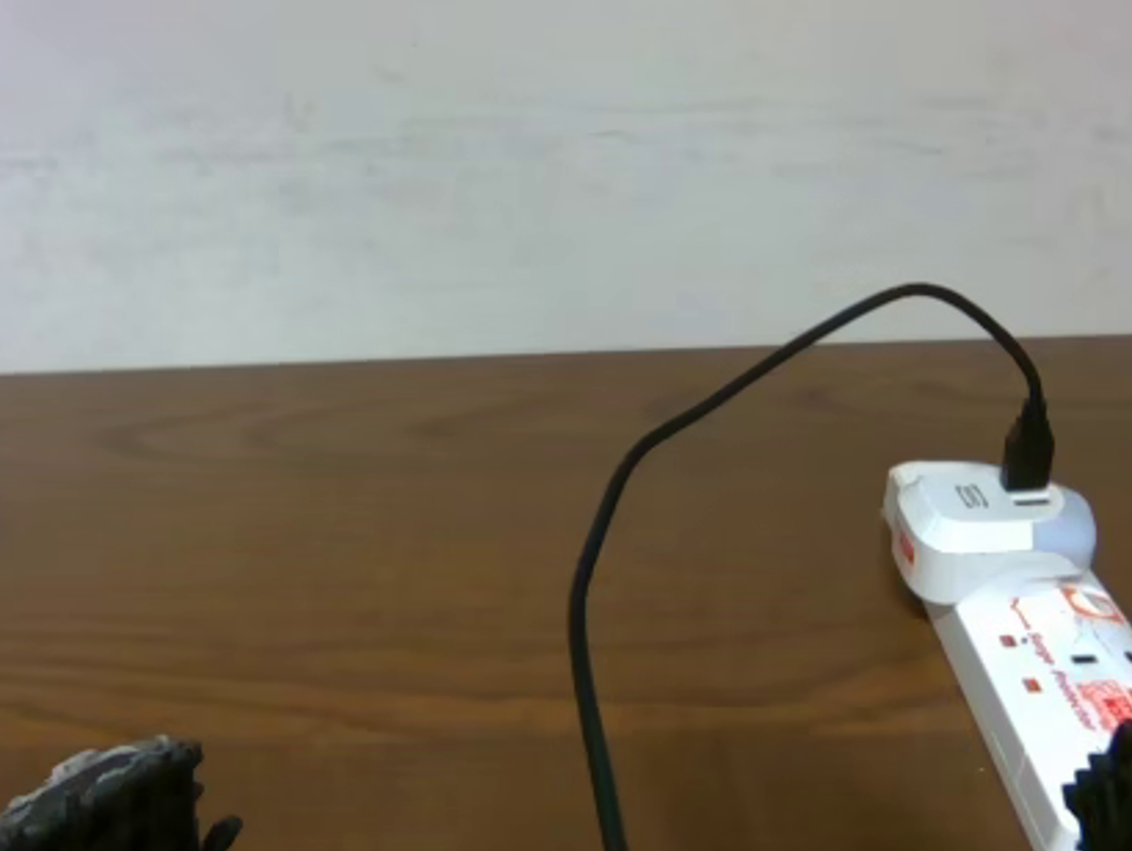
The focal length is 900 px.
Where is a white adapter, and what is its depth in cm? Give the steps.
Position in the image: (1058, 672)
Edge pixels: (964, 691), (1119, 613)
Span in the image = √((1119 − 964)² + (691 − 613)²) = 174 px
True span ≈ 6.3 cm
Distance = focal length × true span / span in the image = 900 × 6.3 / 174 = 32.6 cm
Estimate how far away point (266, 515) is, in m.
0.461
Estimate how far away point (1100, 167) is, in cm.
54.7
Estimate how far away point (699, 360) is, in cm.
59.1
